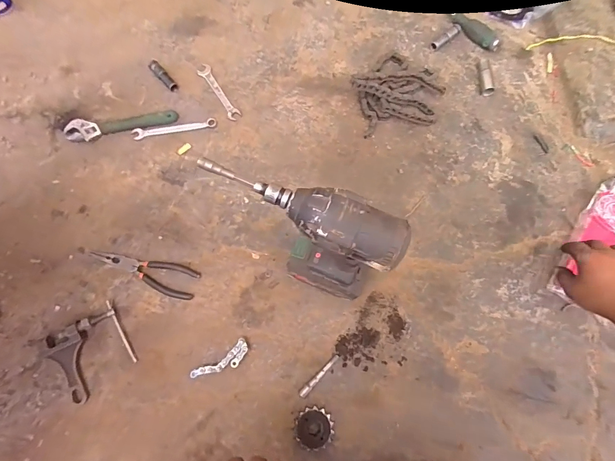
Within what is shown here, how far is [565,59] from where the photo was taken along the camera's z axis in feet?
2.369

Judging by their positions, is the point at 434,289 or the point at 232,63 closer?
the point at 434,289

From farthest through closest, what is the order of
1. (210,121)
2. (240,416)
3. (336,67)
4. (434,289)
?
(336,67)
(210,121)
(434,289)
(240,416)

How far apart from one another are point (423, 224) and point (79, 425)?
0.632m

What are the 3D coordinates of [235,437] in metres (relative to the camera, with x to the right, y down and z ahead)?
(-0.108, 0.310, 0.501)

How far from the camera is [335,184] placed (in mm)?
621

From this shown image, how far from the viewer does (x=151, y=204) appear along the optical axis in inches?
23.57

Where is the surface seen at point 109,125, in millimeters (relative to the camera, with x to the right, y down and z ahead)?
(-380, -202, 645)

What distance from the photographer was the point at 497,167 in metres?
0.661

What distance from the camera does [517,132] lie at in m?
0.682

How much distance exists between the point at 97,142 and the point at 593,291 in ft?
2.760

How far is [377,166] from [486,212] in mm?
219

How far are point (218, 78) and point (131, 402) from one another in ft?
1.985

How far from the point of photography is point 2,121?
64.4 cm

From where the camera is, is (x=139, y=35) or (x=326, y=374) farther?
(x=139, y=35)

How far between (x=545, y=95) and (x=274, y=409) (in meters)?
0.816

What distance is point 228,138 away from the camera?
2.124 feet

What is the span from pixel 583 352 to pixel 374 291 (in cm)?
36.3

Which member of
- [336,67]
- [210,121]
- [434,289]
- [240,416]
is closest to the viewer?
[240,416]

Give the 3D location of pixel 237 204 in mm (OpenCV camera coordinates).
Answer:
(-126, -47, 602)

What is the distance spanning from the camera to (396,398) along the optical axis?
52.2cm

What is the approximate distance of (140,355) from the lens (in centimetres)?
52.6

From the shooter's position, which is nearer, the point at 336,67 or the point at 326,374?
the point at 326,374
